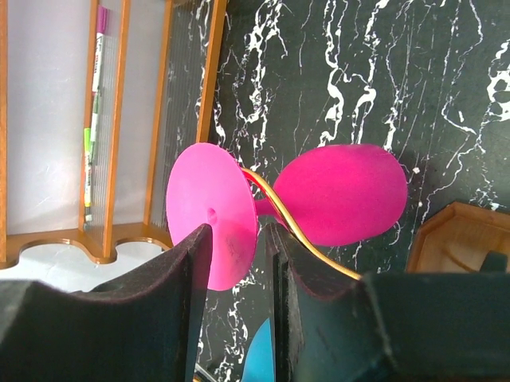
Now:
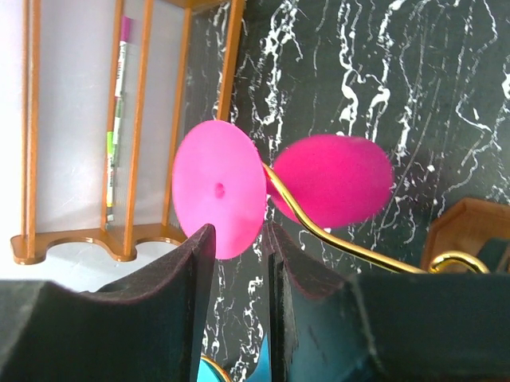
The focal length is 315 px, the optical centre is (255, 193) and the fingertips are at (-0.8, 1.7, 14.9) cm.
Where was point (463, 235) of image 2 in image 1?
[451, 240]
